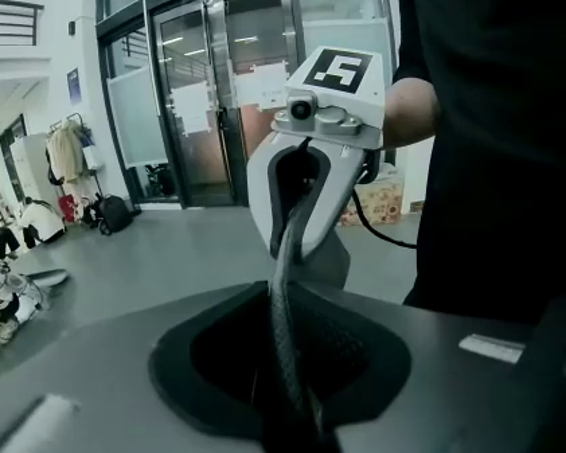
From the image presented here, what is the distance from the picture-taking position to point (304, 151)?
0.17m

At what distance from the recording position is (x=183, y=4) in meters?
1.09

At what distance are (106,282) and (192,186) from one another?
52.06 inches

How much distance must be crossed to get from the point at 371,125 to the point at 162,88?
2322 mm

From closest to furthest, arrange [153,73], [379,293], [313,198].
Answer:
[313,198] → [379,293] → [153,73]

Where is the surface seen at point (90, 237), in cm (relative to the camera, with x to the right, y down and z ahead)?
(-217.0, 22.6, 181.4)

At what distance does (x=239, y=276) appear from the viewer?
4.541 feet

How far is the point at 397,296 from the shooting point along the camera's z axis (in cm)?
112.4

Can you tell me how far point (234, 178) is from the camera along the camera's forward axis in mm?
2048

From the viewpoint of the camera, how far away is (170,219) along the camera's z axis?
6.819ft

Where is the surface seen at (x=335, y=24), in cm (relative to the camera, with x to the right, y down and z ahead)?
(48.6, -171.0, 120.1)

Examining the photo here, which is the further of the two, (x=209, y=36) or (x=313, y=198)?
(x=209, y=36)

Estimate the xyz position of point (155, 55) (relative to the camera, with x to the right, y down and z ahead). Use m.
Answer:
(-1.300, -1.657, 1.364)

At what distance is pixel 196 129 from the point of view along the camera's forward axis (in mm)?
1798

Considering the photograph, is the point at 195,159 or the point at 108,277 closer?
the point at 108,277

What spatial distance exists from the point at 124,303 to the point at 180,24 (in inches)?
96.53

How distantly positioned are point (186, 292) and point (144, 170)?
6.017ft

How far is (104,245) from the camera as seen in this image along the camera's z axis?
5.575ft

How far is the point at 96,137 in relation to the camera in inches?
64.65

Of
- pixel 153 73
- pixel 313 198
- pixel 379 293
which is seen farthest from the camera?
pixel 153 73

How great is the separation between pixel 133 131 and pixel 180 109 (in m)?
0.75

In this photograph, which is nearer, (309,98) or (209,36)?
(309,98)

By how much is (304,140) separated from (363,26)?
6.730ft
